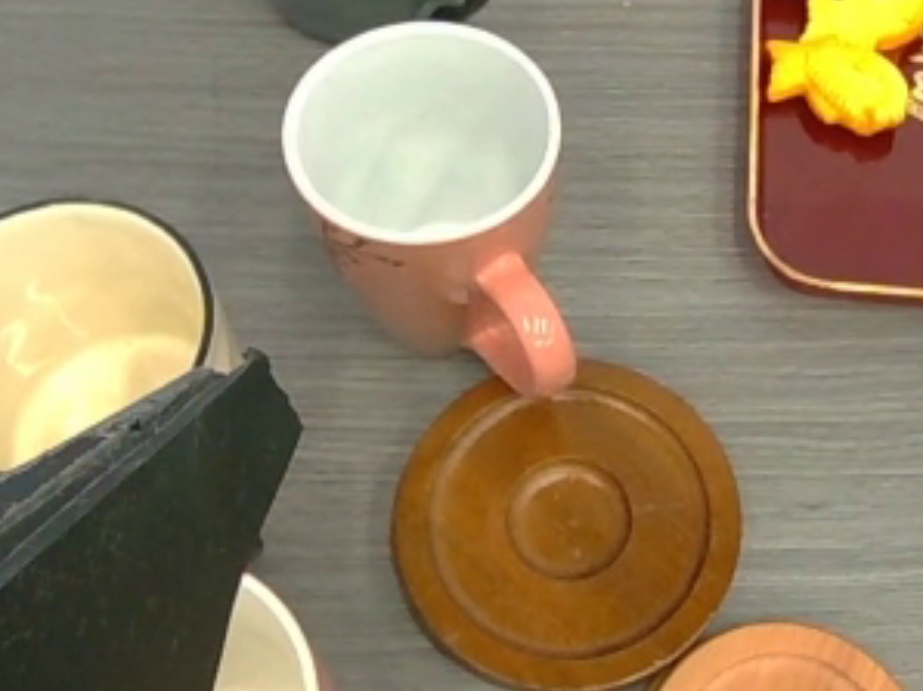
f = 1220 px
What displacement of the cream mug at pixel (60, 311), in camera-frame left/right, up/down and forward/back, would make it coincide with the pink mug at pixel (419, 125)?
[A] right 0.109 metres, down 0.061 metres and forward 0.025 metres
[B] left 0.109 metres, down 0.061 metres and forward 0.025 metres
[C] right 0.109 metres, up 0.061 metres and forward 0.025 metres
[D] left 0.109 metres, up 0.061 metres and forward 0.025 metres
C
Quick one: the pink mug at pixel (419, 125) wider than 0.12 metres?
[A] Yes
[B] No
B
